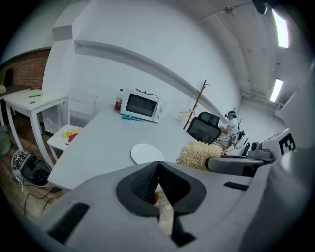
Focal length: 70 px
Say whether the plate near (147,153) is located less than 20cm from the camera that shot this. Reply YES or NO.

NO

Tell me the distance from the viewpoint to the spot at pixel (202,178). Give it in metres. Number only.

0.052

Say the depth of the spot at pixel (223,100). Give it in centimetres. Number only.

176.8

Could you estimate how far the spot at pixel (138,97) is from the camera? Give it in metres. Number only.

0.640

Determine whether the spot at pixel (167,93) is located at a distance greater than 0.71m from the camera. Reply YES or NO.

YES

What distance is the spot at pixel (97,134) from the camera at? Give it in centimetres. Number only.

30.3

